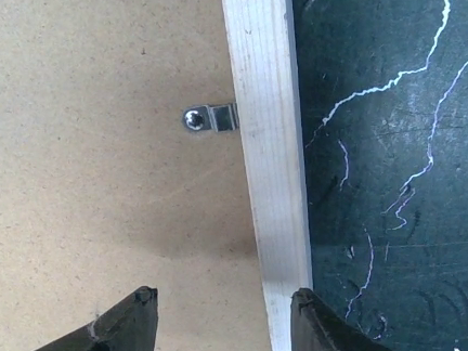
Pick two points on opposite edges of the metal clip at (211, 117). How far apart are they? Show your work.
Physical size ~ 1.6 cm
Edge pixels: (182, 120), (237, 116)
Apparent size = sqrt((237 - 182)**2 + (120 - 116)**2) = 55 px
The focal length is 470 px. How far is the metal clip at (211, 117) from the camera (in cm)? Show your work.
Distance = focal length * physical size / apparent size = 470 * 1.6 / 55 = 13.7 cm
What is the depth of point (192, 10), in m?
0.121
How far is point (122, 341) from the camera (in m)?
0.105
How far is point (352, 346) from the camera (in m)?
0.094
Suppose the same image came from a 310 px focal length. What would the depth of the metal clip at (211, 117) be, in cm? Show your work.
Distance = focal length * physical size / apparent size = 310 * 1.6 / 55 = 9.0 cm
